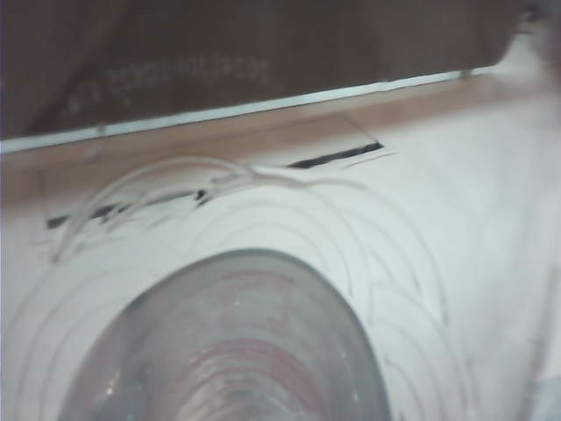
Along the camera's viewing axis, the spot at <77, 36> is 0.390 m out.
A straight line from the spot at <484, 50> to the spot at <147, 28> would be 0.549 m long.
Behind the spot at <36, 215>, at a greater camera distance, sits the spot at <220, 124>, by 0.158 m.
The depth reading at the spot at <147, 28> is 0.413 m.
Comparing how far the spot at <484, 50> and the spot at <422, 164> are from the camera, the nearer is the spot at <422, 164>.
